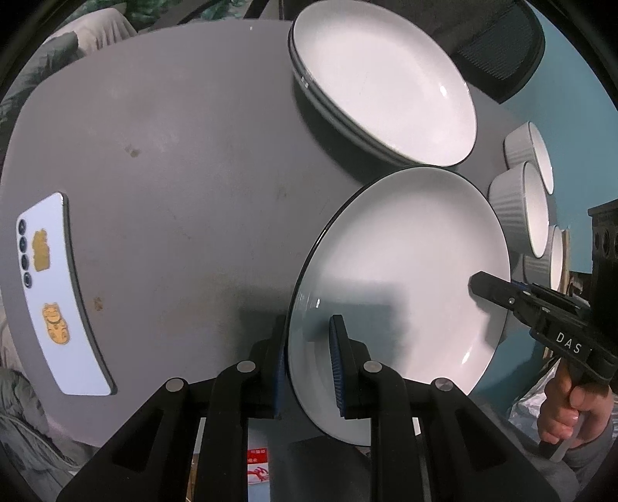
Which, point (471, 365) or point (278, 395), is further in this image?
point (471, 365)

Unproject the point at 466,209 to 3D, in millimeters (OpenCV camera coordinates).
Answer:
(102, -33, 125)

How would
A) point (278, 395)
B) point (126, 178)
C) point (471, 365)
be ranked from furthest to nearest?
point (471, 365) > point (126, 178) > point (278, 395)

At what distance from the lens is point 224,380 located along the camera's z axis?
0.066m

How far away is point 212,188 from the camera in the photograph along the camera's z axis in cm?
12.5

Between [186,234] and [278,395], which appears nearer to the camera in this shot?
[278,395]

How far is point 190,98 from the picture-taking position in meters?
0.114

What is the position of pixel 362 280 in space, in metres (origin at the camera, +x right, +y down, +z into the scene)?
(0.028, 0.010, 0.119)

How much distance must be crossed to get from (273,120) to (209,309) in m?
0.124

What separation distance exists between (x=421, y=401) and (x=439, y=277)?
0.094 metres

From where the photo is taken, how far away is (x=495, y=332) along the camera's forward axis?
0.434 feet

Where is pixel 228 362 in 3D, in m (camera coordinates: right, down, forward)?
(-0.050, 0.064, 0.134)

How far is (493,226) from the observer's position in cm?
12.5

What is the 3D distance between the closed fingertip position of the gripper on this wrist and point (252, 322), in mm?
34

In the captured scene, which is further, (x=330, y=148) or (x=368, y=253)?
(x=330, y=148)

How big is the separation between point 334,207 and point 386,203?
4.2cm

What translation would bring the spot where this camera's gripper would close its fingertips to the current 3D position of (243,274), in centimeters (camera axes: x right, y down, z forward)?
(-3.7, -2.7, 0.3)

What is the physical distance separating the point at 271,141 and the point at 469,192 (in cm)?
12.7

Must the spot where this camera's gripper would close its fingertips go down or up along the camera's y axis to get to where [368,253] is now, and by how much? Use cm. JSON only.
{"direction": "up", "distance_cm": 3.8}

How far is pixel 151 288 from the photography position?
4.65 inches

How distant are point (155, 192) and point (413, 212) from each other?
14.9 centimetres

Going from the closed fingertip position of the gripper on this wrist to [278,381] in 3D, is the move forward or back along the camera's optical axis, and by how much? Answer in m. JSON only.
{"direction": "back", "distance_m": 0.059}

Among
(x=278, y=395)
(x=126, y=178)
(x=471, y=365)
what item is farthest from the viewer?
(x=471, y=365)

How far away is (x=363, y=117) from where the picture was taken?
135 mm

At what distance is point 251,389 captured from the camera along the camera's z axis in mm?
68

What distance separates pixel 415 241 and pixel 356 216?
43 mm

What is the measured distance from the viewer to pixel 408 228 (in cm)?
12.2
